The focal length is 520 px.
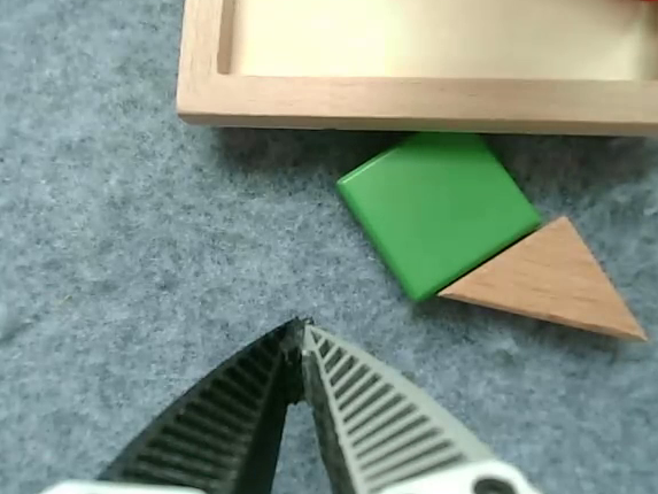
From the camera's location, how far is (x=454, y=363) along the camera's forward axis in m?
0.129

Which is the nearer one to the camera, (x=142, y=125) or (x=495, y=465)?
(x=495, y=465)

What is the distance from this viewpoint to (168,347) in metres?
0.136

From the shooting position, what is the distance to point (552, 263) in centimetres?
11.9

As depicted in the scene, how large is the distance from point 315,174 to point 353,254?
0.076ft

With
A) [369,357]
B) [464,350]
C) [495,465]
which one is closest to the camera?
[495,465]

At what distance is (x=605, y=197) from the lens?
12.8 cm

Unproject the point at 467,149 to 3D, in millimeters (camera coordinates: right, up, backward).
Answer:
(33, 23, -123)

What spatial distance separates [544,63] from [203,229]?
0.093 meters

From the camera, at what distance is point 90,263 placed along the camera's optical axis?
139mm

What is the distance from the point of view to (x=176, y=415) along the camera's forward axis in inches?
3.60

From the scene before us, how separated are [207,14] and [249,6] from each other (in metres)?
0.014

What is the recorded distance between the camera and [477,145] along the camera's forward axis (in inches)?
4.85

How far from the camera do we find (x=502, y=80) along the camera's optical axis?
0.380 feet

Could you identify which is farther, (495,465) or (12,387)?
(12,387)

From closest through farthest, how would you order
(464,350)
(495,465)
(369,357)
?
(495,465), (369,357), (464,350)

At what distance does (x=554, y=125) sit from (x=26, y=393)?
14.8 cm

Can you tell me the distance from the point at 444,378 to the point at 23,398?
11.2cm

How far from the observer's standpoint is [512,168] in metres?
0.130

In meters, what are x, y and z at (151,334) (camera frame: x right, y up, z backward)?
(-0.047, -0.023, -0.137)

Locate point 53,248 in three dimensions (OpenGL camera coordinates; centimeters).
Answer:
(-7.4, 0.0, -14.1)

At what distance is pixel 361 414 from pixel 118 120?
0.335 feet

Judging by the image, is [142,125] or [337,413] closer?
[337,413]
